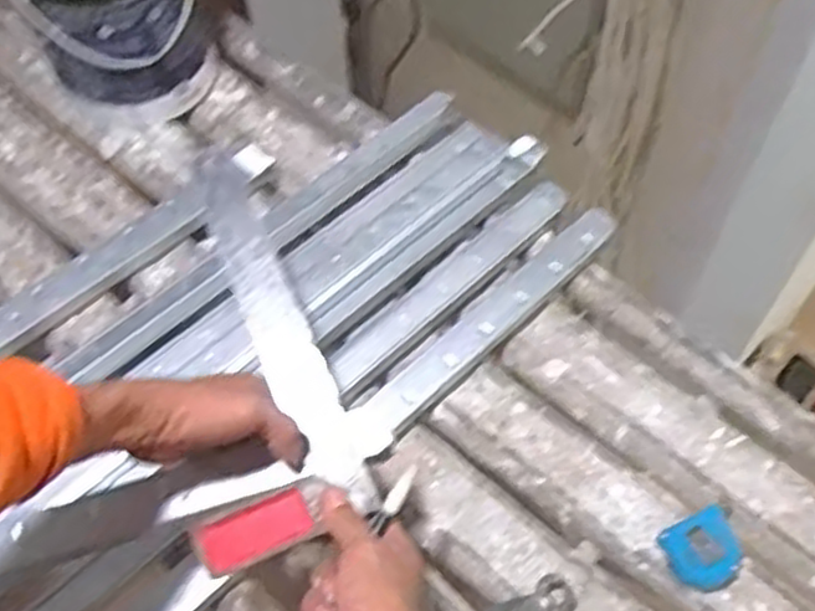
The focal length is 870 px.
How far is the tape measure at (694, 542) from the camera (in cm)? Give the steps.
Endpoints: (685, 516), (722, 590)
Real span ~ 7.0 cm
Span in the image = sqrt((722 - 685)**2 + (590 - 516)**2) = 83 px
Depth = focal length * real span / span in the image = 870 * 7.0 / 83 = 73.4 cm
